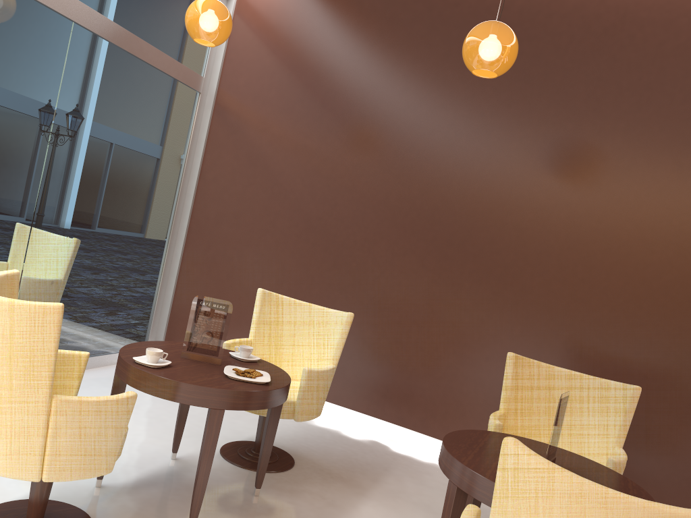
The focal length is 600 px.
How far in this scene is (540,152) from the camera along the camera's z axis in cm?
448

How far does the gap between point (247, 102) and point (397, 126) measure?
1.44m

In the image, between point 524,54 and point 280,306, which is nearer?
point 280,306

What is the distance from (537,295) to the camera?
4408 millimetres

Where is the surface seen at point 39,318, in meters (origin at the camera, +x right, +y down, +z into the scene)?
(-1.06, 0.20, 2.07)

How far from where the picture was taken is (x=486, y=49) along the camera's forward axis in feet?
10.3

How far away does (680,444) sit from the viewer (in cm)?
383

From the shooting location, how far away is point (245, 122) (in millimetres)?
5447

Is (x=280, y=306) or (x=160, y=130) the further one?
(x=160, y=130)

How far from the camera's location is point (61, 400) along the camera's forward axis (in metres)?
2.14

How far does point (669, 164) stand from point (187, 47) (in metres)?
3.91

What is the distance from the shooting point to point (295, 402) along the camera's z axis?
3.54m

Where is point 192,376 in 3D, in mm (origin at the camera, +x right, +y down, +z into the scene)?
(-710, 547, 2779)

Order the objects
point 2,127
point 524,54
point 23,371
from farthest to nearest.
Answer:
1. point 524,54
2. point 2,127
3. point 23,371

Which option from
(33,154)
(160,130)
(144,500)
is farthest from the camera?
(160,130)

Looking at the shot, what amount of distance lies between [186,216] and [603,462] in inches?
157

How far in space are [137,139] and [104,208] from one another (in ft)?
2.06

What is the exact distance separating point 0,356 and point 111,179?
278 cm

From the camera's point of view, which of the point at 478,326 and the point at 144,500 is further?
the point at 478,326

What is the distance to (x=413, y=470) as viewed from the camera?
415 cm

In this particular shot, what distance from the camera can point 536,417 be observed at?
3554 mm

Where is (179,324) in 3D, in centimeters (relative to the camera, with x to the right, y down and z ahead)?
(-154, 61, 557)

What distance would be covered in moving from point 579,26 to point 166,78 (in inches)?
129
